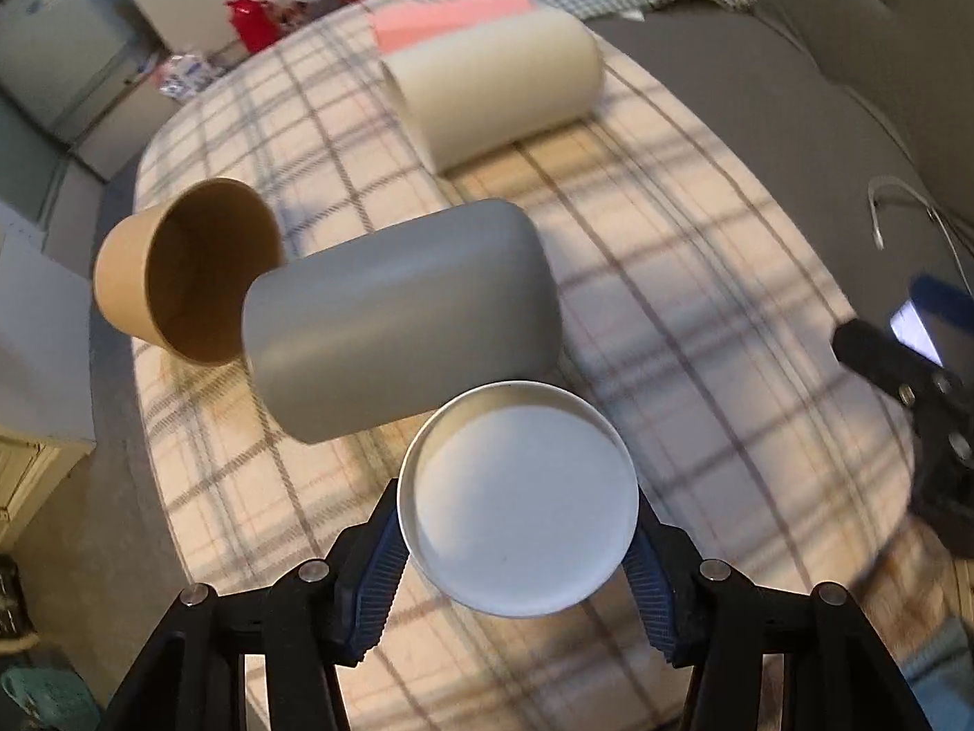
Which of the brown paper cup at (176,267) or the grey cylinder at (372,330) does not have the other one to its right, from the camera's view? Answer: The grey cylinder.
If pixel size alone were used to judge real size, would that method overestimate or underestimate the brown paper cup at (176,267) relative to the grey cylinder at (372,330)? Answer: Underestimate.
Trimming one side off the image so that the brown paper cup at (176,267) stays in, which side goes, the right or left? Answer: Right.
